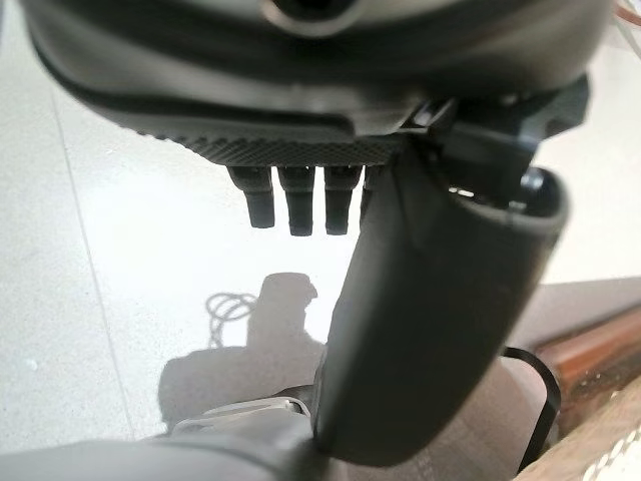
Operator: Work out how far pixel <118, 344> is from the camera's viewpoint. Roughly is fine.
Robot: Maybe 20 inches.
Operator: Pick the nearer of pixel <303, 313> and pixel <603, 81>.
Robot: Pixel <303, 313> is in front.
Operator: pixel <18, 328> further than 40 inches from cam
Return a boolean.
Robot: false
